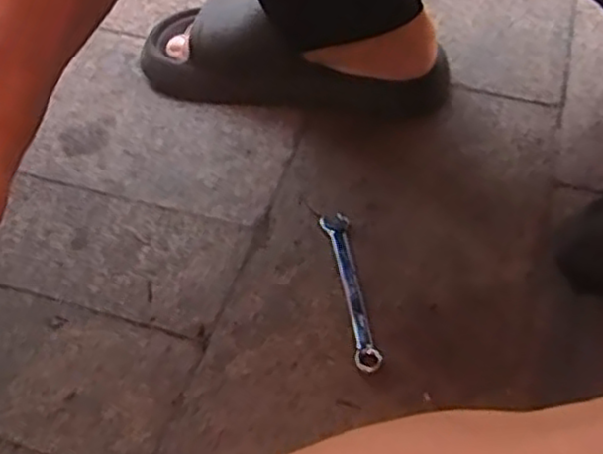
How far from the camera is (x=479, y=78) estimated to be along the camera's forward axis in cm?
64.7

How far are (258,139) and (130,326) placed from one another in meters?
0.204

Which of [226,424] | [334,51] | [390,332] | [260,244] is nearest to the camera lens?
[226,424]

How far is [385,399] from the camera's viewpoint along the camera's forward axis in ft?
1.404

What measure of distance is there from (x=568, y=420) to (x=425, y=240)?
367 mm

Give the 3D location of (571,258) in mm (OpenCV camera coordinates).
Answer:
(147, 18, 391)

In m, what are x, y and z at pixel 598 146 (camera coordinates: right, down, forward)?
(0.238, -0.064, 0.587)

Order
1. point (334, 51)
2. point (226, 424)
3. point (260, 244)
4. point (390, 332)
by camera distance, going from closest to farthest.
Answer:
point (226, 424), point (390, 332), point (260, 244), point (334, 51)

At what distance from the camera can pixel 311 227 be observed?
52.0 cm

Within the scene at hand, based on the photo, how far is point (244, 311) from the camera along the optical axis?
47.1 centimetres

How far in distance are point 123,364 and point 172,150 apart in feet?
0.658

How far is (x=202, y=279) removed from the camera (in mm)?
490

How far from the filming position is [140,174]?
555 millimetres

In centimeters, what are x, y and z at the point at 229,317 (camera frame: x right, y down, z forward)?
(-4.9, 6.1, 46.8)

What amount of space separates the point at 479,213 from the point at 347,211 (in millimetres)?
100

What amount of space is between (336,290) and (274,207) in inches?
3.49

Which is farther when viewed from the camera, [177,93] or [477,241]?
[177,93]

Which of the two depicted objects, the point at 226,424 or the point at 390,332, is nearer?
the point at 226,424

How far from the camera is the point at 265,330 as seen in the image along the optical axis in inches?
18.13

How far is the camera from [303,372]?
44.2 centimetres

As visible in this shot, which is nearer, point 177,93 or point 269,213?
point 269,213

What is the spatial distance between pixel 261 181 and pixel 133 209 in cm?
10.1

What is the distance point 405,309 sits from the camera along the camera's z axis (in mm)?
474
